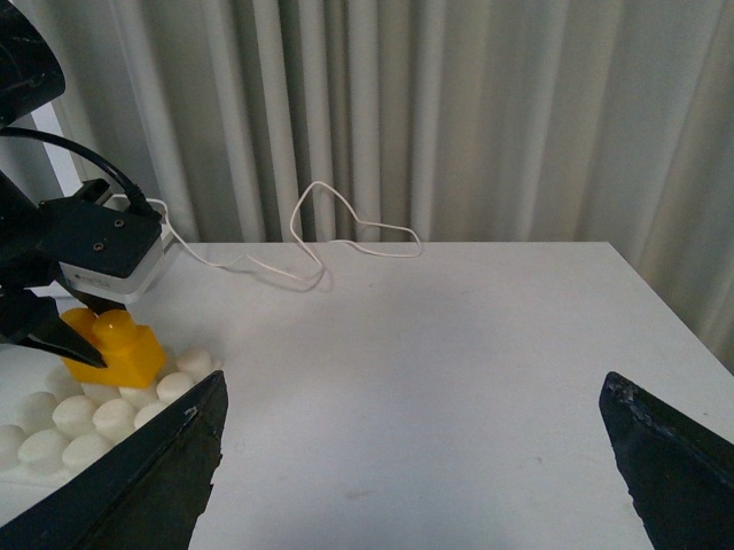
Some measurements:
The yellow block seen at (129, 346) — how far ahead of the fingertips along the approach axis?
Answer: 17.3 cm
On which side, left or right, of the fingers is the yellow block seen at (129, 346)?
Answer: left
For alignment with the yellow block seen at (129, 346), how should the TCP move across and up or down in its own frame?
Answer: left: 17.3 cm / down: 12.7 cm
